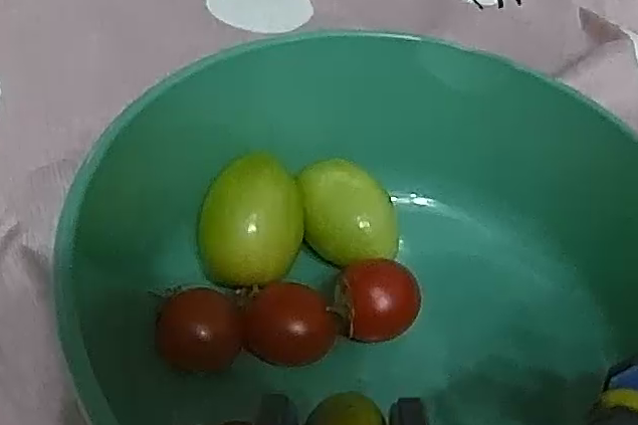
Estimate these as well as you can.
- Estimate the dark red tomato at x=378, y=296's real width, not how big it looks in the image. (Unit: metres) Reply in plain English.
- The physical width of the dark red tomato at x=378, y=296 comes out to 0.032 m.
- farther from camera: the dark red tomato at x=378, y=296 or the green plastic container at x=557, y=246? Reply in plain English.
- Comparing how far the dark red tomato at x=378, y=296 and the green plastic container at x=557, y=246 are from the camera, the farther is the green plastic container.
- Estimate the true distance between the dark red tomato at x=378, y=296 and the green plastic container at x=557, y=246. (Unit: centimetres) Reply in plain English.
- Measured in 3D, the distance from the dark red tomato at x=378, y=296 to the green plastic container at x=557, y=246 is 9.1 cm.
